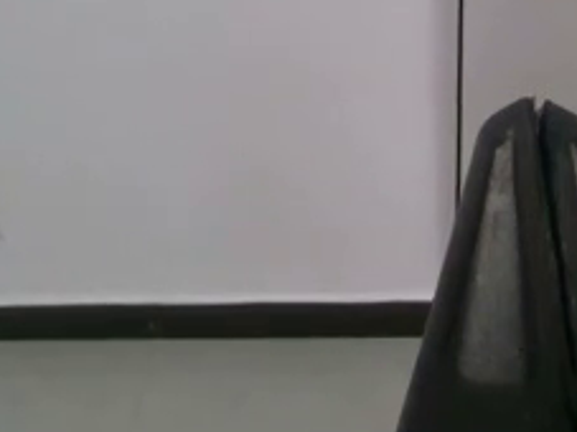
- pixel (153,148) or pixel (21,357) in front: pixel (153,148)
- lens-to-pixel (184,296) distance (metres): 1.29
- lens-to-pixel (194,151) distance (metres): 1.09
- depth to pixel (245,301) (metres): 1.29
- pixel (407,324) camera depth (metres): 1.27
- lens-to-pixel (263,372) distance (metres): 1.28
